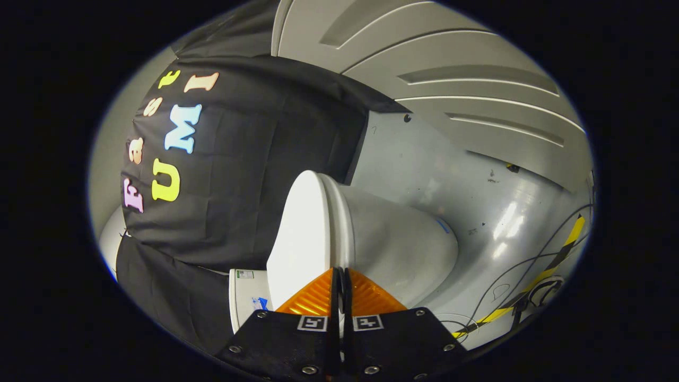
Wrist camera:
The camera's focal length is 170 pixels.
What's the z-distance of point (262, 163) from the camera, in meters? It's 0.938 m away.
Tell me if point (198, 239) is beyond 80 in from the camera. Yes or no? no
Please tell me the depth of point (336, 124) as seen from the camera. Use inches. It's roughly 40.2 in from the lens.
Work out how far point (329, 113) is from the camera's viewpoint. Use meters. 0.981 m or so.
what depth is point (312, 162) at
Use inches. It's roughly 41.2 in from the lens.
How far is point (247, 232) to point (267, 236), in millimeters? I'd say 143 mm.
